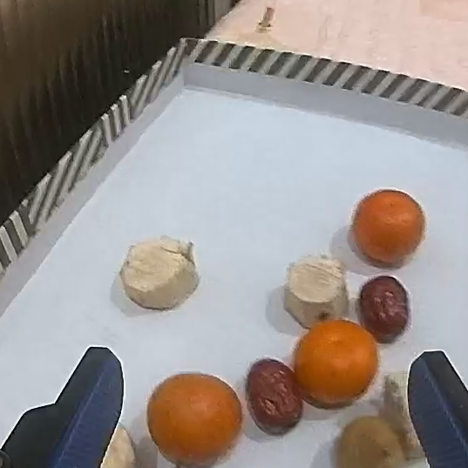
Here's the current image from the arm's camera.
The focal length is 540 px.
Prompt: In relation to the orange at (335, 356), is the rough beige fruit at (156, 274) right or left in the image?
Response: Left

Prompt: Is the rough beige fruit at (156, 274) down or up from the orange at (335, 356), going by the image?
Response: Up

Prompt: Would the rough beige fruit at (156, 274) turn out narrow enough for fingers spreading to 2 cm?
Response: Nope

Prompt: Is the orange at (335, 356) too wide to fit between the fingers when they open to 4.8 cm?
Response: Nope

